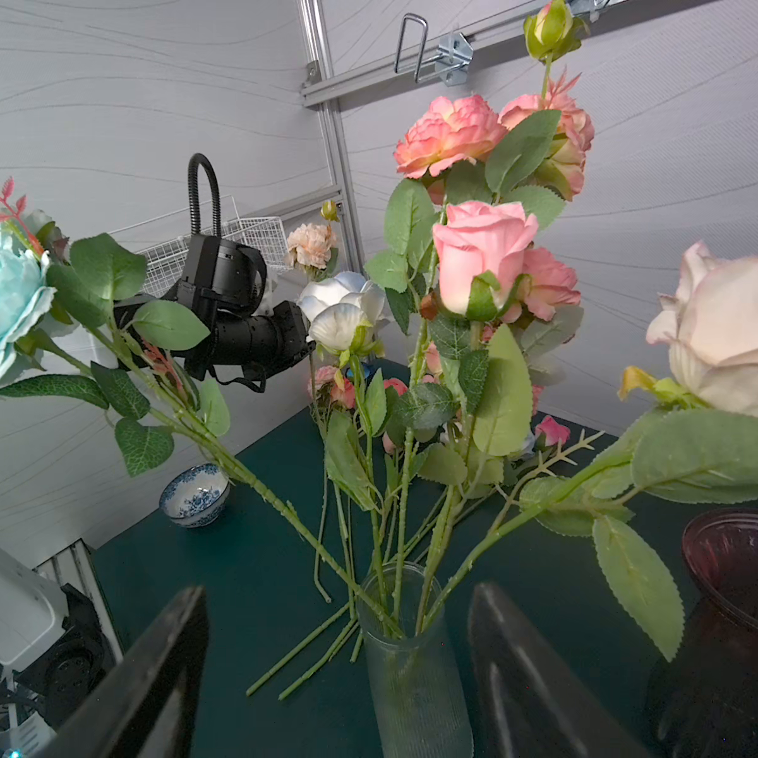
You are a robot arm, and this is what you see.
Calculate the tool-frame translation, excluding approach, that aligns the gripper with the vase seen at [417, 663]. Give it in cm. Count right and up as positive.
(6.2, -22.9)
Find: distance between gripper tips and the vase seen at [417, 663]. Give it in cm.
26.9
